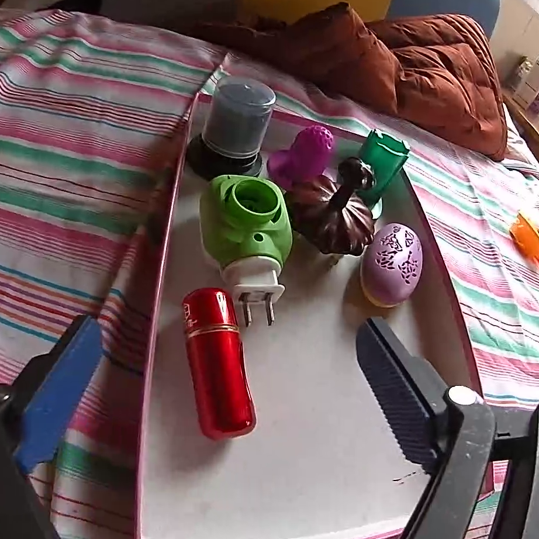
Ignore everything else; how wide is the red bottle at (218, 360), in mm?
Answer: 25 mm
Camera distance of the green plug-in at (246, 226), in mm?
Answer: 189 mm
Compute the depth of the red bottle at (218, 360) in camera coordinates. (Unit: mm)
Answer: 149 mm
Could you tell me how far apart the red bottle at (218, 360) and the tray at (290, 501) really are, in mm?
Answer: 82 mm
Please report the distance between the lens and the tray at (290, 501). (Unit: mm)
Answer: 131 mm
